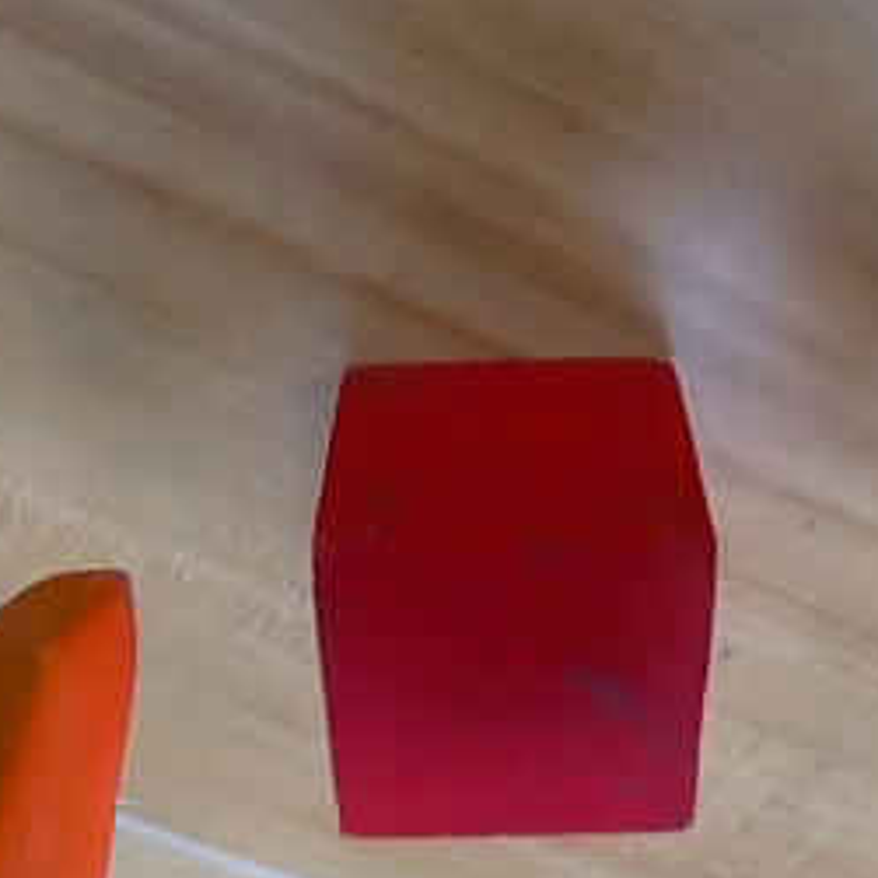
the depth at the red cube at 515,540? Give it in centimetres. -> 13.1 cm from the camera.
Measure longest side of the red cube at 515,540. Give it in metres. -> It comes to about 0.055 m.
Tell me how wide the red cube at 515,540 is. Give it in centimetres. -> 3.8 cm wide.
